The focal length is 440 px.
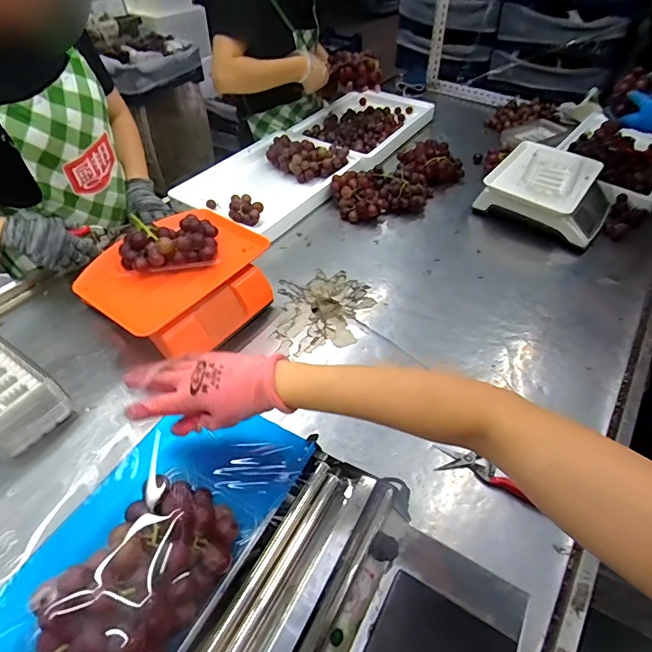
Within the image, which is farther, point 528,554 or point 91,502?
point 528,554

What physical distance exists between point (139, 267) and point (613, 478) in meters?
0.696

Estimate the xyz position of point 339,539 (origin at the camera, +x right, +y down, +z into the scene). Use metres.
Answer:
(0.013, 0.204, 0.419)

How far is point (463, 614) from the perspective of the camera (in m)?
0.432

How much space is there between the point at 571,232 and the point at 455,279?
307 mm

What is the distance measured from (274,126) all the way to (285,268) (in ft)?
2.114

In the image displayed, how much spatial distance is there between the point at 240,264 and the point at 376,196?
0.447 meters

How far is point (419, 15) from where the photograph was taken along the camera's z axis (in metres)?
1.883

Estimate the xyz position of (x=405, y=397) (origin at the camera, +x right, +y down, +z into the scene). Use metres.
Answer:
(0.067, 0.060, 0.369)

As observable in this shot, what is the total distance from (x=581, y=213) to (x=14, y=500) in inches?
45.10

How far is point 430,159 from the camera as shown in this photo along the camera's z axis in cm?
121.3

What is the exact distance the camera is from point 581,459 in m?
0.285

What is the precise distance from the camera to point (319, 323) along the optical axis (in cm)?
85.5

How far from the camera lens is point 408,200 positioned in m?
1.095

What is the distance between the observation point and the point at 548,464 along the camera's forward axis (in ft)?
0.977

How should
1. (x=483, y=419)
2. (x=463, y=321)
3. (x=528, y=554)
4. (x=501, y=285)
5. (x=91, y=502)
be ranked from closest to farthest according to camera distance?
1. (x=483, y=419)
2. (x=91, y=502)
3. (x=528, y=554)
4. (x=463, y=321)
5. (x=501, y=285)

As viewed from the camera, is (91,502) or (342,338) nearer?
(91,502)

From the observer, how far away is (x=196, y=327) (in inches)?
29.71

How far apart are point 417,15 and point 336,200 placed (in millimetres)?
1359

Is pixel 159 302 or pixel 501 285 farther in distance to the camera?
pixel 501 285

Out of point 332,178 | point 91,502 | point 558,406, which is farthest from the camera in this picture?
point 332,178

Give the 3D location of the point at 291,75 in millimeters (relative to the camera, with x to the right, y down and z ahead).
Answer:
(-99, -724, 1263)

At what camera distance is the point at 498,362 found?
78.5 centimetres
